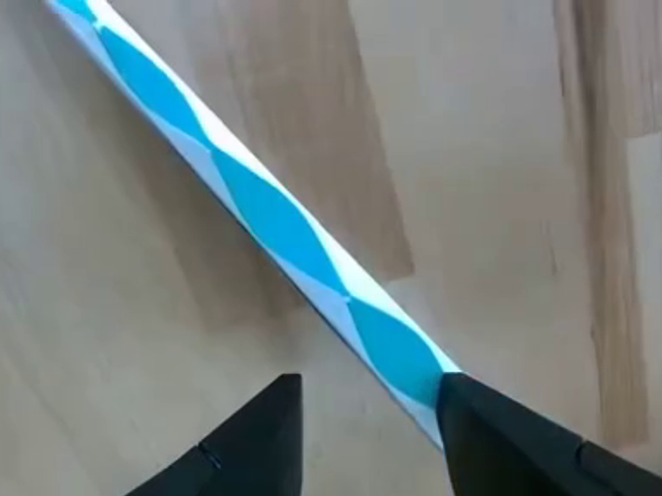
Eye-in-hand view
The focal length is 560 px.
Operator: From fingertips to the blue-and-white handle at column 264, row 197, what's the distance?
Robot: About 4.5 centimeters straight-line.
